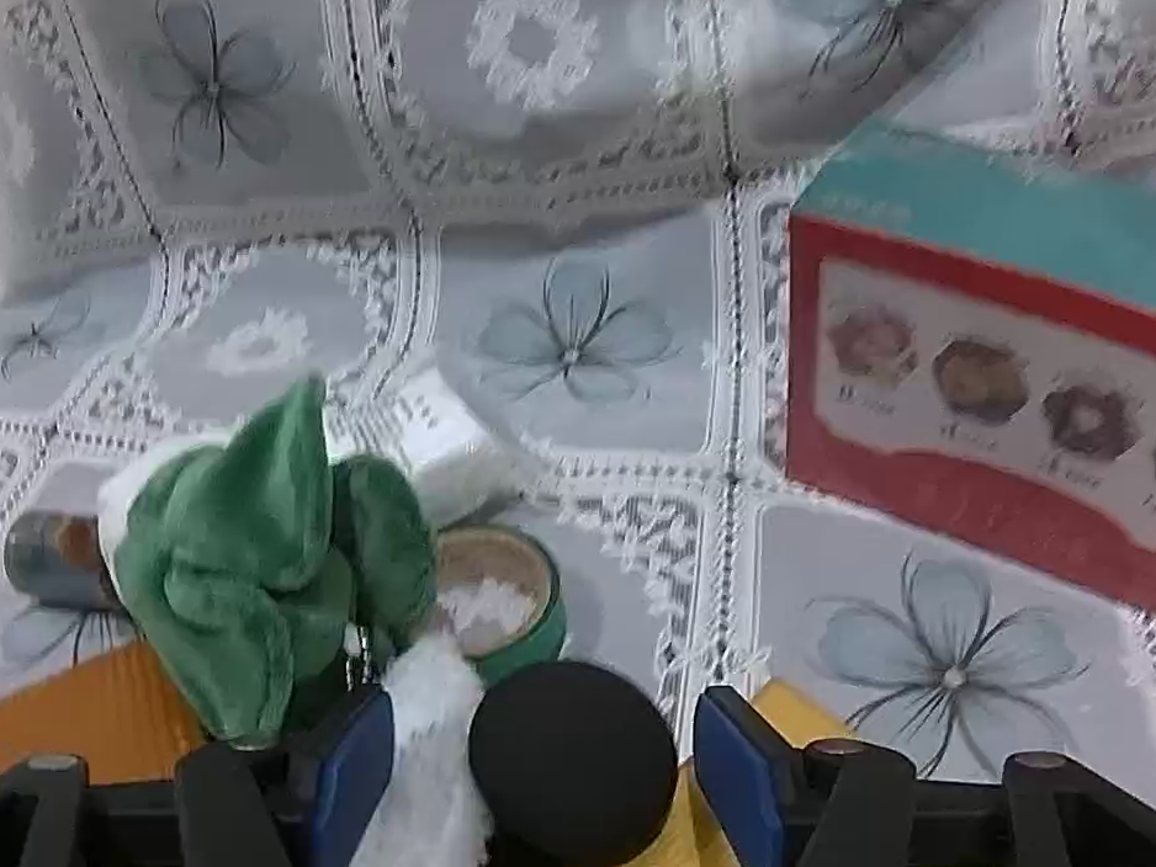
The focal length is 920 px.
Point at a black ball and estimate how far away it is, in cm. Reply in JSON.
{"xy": [574, 766], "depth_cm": 15.0}
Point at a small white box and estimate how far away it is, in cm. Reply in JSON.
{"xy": [445, 440], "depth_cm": 25.6}
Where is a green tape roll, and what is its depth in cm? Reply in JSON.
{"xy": [500, 600], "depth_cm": 23.1}
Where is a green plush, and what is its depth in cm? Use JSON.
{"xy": [266, 581], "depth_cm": 18.5}
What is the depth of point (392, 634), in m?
0.206
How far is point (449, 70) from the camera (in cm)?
29.2
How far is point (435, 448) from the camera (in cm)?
25.5
